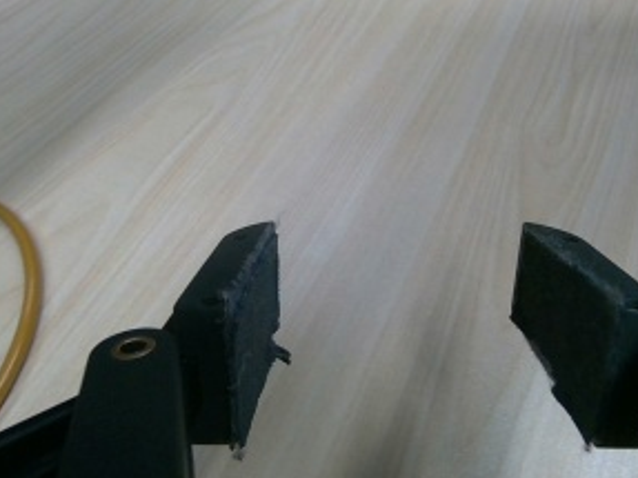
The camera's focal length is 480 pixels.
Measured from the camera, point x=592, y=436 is 3.0 in away.
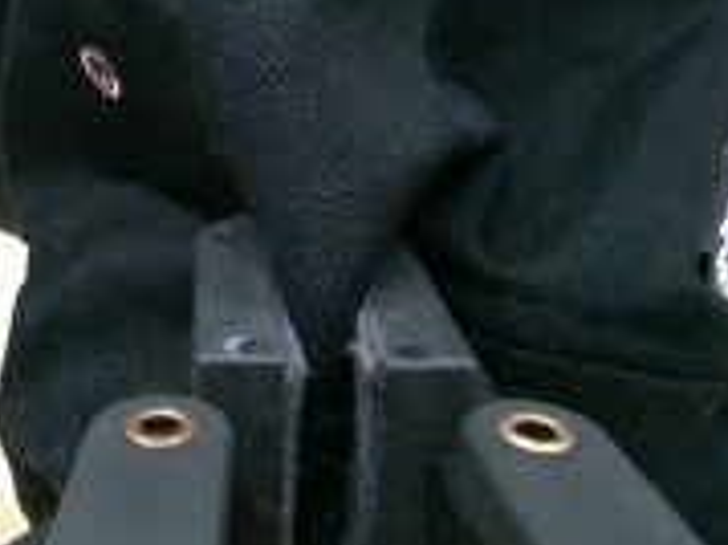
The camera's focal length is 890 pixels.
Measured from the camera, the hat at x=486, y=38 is 3.9 in away.
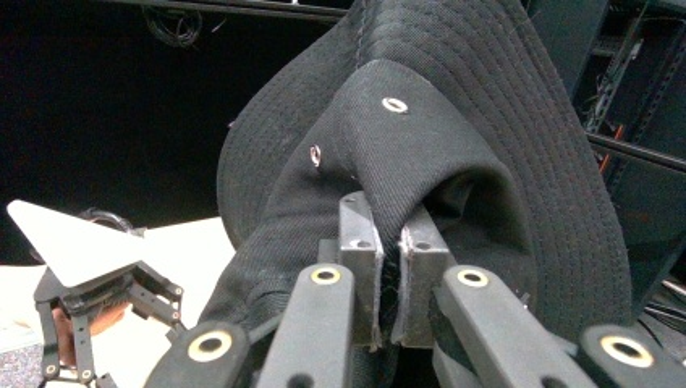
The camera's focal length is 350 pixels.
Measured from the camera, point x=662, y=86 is 66.8 in away.
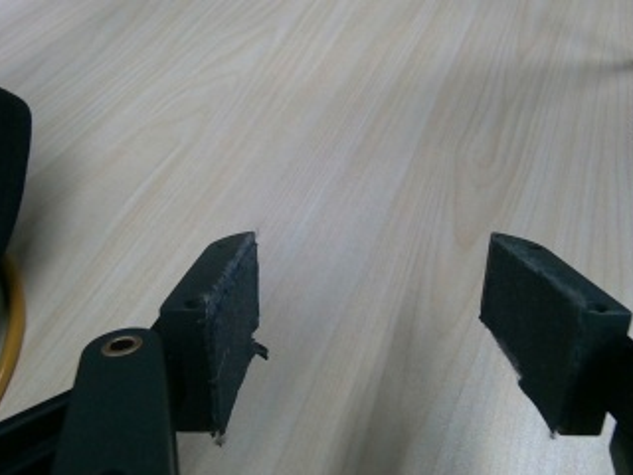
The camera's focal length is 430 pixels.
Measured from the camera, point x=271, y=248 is 7.7 in away.
